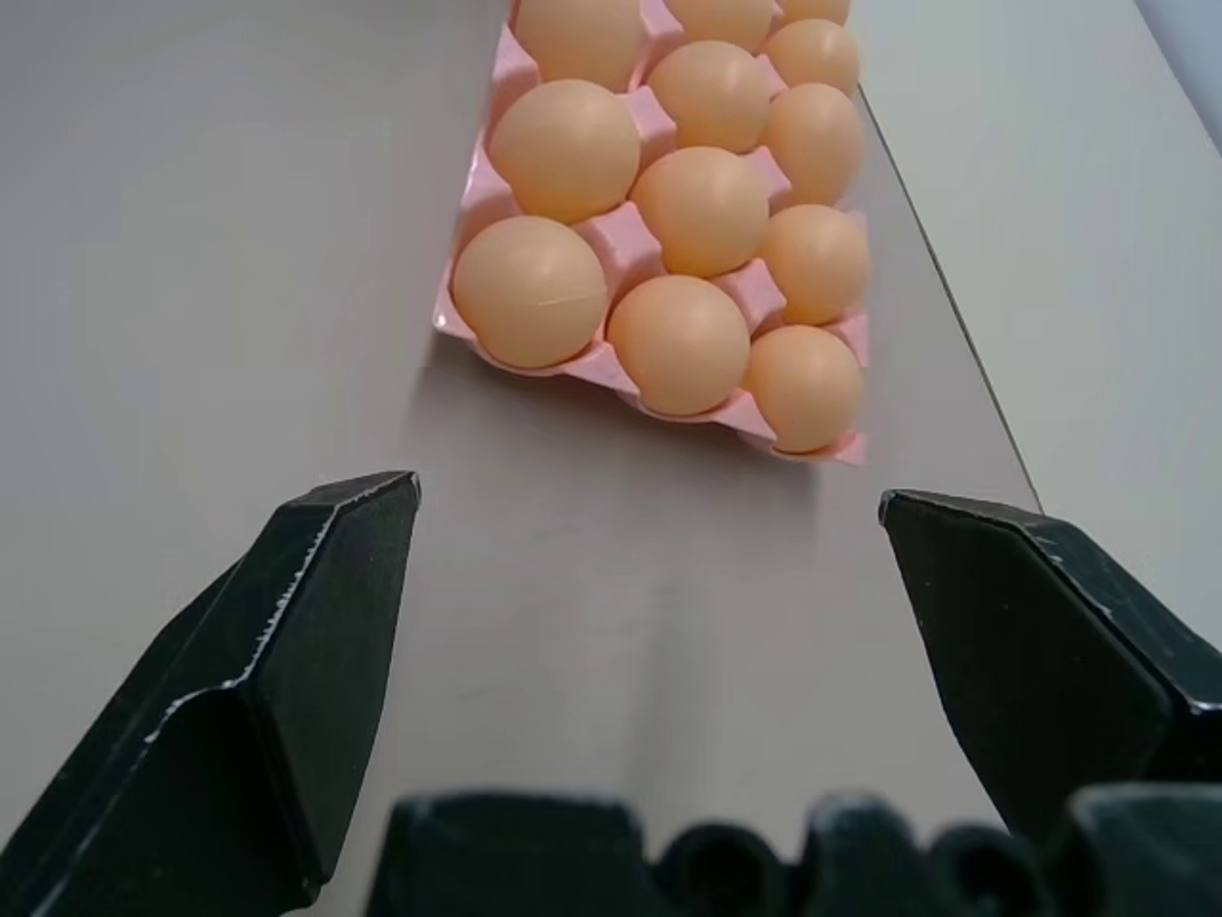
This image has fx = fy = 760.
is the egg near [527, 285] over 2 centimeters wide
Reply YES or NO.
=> YES
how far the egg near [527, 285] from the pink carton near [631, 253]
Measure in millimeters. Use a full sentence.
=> The vector from the egg near [527, 285] to the pink carton near [631, 253] has a length of 41 millimeters.
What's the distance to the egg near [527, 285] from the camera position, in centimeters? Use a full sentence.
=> The depth of the egg near [527, 285] is 18.7 centimeters.
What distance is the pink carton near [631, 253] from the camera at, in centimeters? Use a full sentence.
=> From the lens, the pink carton near [631, 253] is about 21.4 centimeters away.
